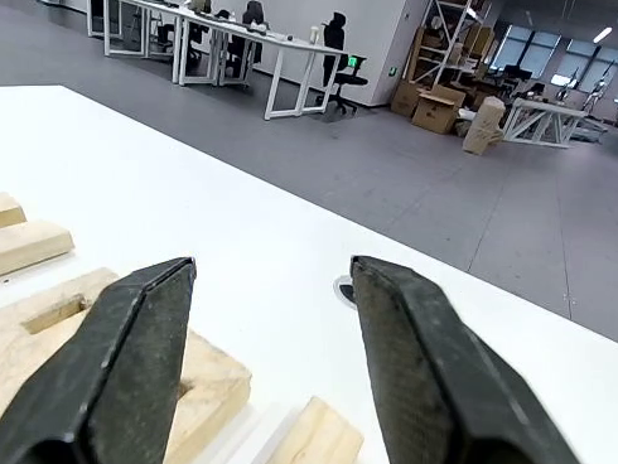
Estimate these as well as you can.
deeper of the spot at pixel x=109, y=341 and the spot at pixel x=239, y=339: the spot at pixel x=239, y=339
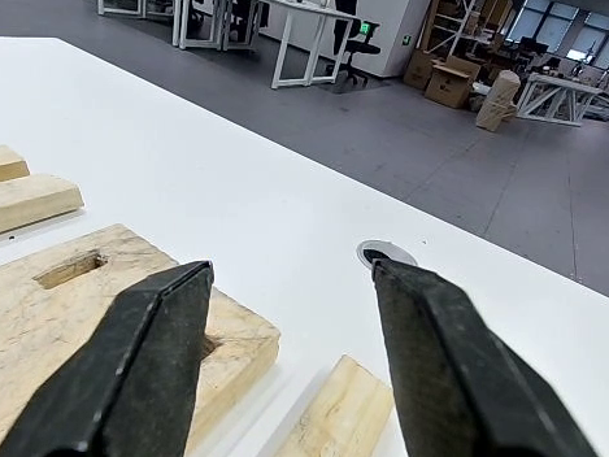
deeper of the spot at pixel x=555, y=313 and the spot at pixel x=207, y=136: the spot at pixel x=207, y=136
